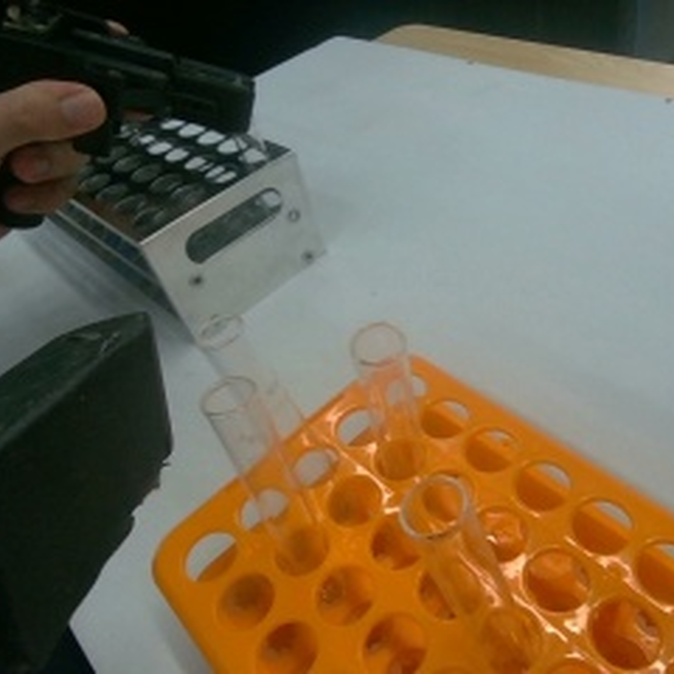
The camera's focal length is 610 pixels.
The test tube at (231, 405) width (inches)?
Roughly 0.5 inches.
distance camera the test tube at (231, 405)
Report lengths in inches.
Roughly 6.1 inches.
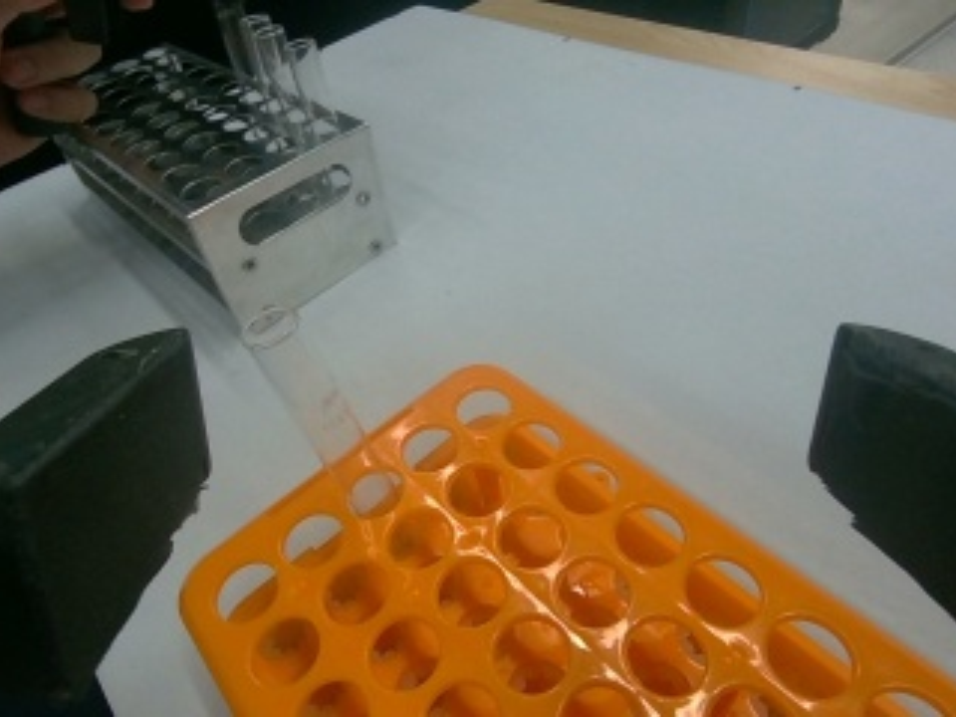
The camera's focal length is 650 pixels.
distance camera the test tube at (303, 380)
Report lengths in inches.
Roughly 6.2 inches.
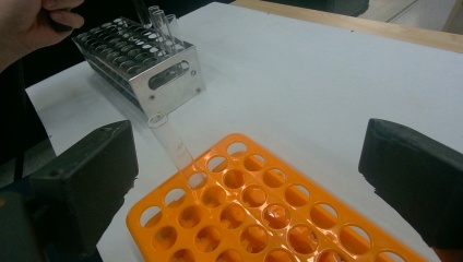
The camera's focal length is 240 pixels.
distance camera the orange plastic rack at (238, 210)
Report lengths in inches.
Roughly 6.9 inches.
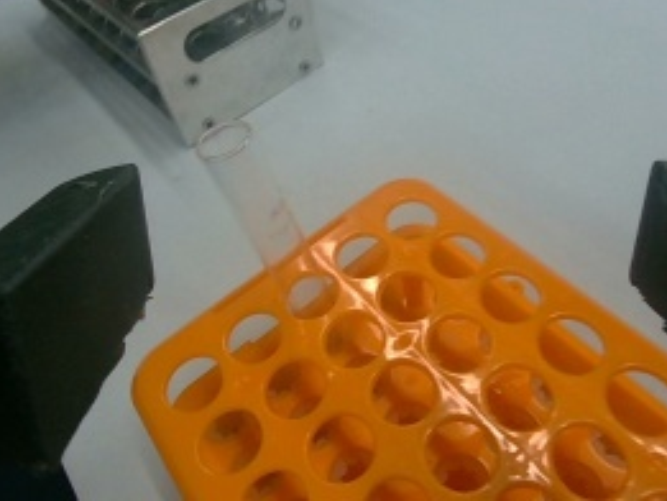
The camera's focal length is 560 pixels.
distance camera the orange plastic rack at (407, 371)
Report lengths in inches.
Roughly 6.4 inches.
